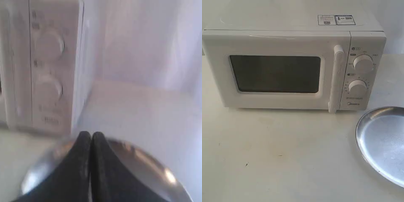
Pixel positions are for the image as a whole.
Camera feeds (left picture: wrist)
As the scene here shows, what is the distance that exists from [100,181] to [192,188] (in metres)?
0.36

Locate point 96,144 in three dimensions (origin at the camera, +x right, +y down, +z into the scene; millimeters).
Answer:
(-2, 21, 100)

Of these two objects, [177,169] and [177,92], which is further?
[177,92]

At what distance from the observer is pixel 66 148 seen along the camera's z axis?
13.48 inches

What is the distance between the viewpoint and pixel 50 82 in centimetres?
36.3

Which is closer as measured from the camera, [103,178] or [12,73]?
[103,178]

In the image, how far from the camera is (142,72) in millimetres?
828

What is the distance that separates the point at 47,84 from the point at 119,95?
0.35m

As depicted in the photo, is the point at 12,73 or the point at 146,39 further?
the point at 146,39

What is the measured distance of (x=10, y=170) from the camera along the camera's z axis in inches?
14.11

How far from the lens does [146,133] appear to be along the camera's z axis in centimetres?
50.2

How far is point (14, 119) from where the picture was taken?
0.40 m

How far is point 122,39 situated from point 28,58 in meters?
0.48

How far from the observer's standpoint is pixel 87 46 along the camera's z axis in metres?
0.43

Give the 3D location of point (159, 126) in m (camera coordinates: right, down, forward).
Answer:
(0.147, 0.064, 0.538)

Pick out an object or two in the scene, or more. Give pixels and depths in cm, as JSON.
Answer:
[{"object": "pale backdrop", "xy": [146, 42], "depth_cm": 77.0}]

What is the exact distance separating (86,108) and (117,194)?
51.2 centimetres

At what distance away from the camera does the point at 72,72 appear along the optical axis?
36.5 centimetres
